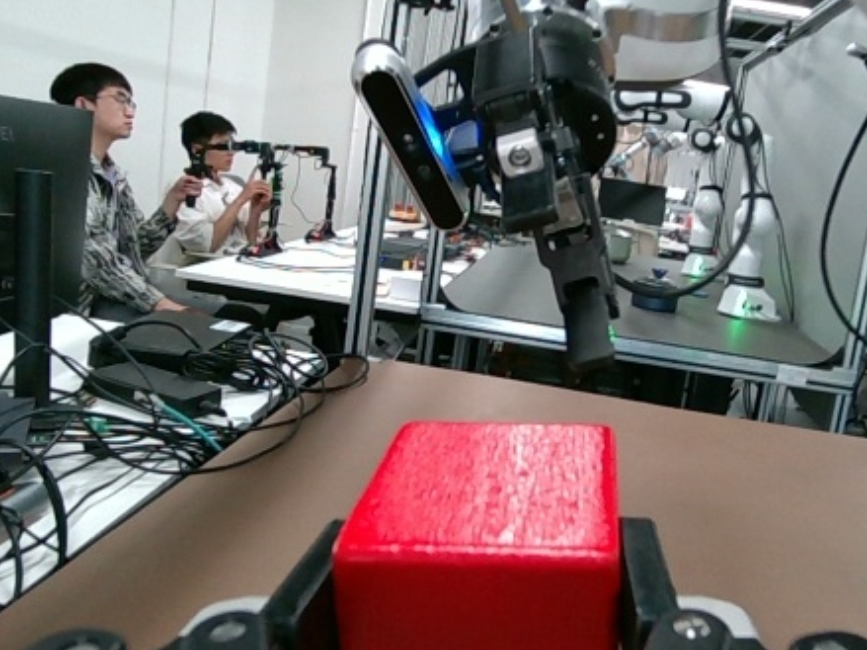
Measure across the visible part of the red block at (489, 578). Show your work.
Actual span ≈ 4.9 cm
Edges: (334, 578), (619, 578)
Apparent span = 619 − 334 = 285 px
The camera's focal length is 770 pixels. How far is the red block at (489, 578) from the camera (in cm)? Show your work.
Depth = focal length × actual span ÷ apparent span = 770 × 4.9 ÷ 285 = 13.2 cm
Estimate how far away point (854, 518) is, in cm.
107.2
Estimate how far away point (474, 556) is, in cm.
13.0
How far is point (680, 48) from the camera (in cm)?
52.8
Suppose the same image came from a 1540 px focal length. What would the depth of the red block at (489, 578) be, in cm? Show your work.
Depth = focal length × actual span ÷ apparent span = 1540 × 4.9 ÷ 285 = 26.5 cm
